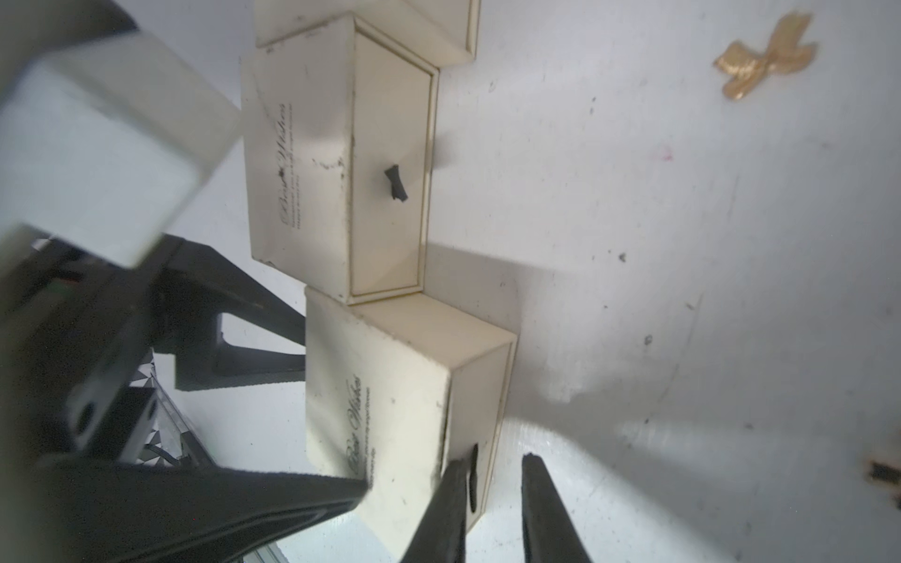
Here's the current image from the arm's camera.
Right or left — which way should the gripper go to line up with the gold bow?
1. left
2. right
2
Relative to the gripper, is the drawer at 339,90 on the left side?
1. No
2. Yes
2
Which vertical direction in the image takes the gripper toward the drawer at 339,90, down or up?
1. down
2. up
2
